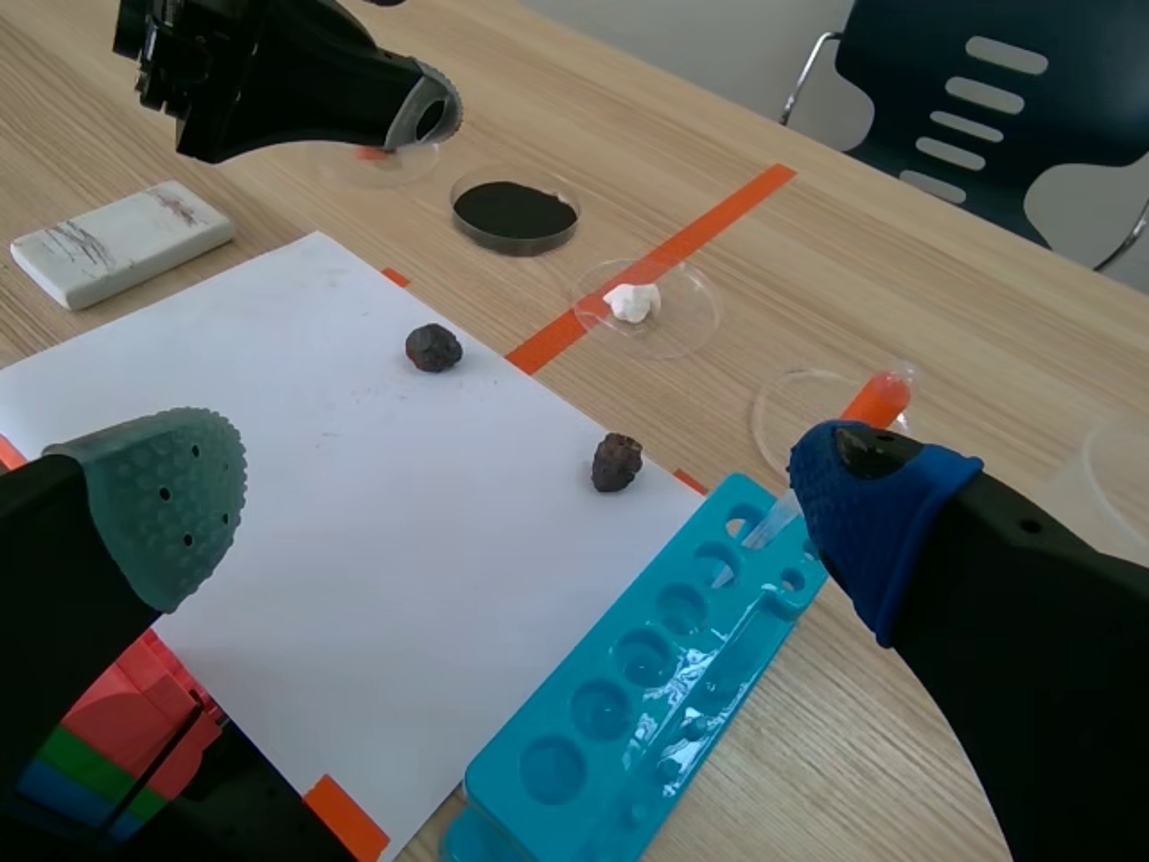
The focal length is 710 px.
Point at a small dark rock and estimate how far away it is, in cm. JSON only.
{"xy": [433, 349], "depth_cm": 37.0}
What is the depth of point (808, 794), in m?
0.27
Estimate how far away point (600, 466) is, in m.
0.34
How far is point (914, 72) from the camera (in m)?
1.05
